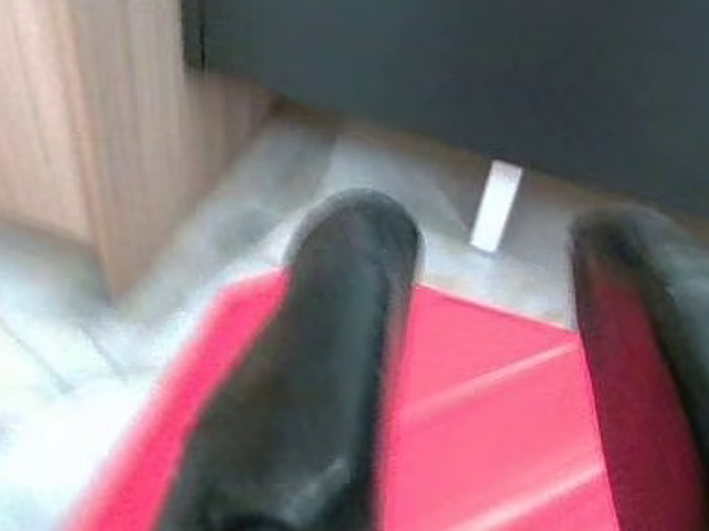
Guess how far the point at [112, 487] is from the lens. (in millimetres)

245 millimetres

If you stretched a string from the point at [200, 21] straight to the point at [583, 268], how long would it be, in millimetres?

737 millimetres

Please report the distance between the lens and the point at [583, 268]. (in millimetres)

93 millimetres

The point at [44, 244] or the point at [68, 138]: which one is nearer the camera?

the point at [68, 138]

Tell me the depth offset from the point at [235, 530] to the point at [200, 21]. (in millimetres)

696 millimetres

